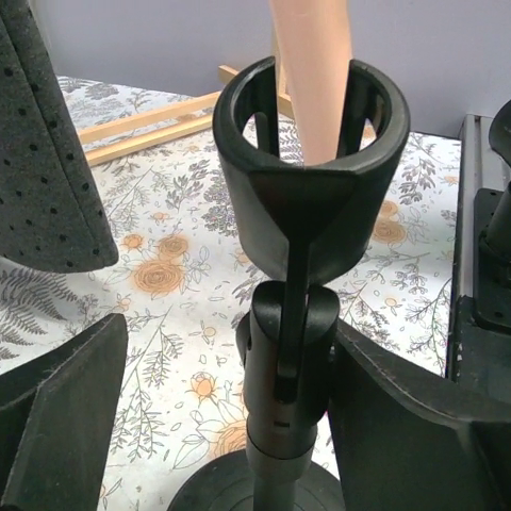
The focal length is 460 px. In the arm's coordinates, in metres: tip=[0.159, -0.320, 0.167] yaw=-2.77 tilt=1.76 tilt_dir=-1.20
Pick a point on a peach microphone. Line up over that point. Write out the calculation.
Peach microphone: at (308, 76)
Going straight down, the gripper lands at: (223, 317)
Error right in the picture ≈ 0.039 m
Error up in the picture ≈ 0.113 m
Picture right, in the arm's axes = (cos(yaw), sin(yaw)) = (cos(-2.77), sin(-2.77)) = (-0.932, -0.363)
Picture up, in the arm's axes = (-sin(yaw), cos(yaw)) = (0.363, -0.932)
Move = error right · picture right + error up · picture up = 0.039 · (-0.932, -0.363) + 0.113 · (0.363, -0.932) = (0.005, -0.119) m
New position = tip + move = (0.159, -0.320) + (0.005, -0.119) = (0.164, -0.439) m
Distance to move = √(0.005² + (-0.119)²) = 0.119 m
Lined up already (within 0.02 m)? 0.119 ≥ 0.02, so no
